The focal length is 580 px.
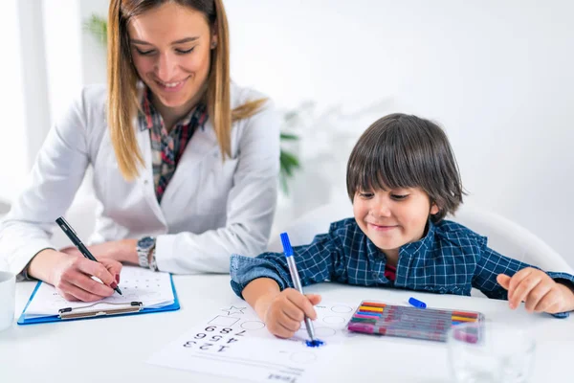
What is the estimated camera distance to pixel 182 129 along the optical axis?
1370 millimetres

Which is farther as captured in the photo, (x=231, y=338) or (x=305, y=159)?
(x=305, y=159)

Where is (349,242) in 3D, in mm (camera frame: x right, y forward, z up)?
(123, 1141, -100)

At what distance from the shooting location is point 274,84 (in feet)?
7.84

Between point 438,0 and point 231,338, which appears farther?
point 438,0

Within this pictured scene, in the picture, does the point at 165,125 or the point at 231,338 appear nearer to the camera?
the point at 231,338

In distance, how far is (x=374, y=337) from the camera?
810 mm

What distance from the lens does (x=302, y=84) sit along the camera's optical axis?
2.33 meters

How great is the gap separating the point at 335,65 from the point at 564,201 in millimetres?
957

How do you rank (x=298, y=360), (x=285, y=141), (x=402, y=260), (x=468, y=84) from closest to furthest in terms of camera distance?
(x=298, y=360)
(x=402, y=260)
(x=468, y=84)
(x=285, y=141)

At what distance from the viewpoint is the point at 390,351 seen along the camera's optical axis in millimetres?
761

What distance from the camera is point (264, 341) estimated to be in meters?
0.79

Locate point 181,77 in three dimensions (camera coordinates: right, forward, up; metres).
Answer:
(-0.23, 1.26, 0.25)

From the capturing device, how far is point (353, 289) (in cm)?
106

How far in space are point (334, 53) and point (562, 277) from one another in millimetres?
1487

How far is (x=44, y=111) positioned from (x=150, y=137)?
1277 millimetres

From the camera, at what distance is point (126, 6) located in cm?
119

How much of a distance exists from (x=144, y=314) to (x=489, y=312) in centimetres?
55

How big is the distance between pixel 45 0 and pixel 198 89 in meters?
1.38

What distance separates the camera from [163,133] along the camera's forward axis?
4.47 feet

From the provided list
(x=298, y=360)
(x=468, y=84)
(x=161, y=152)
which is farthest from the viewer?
(x=468, y=84)

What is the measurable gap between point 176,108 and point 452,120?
1.03 m

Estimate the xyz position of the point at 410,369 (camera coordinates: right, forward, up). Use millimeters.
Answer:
(150, 707, -215)
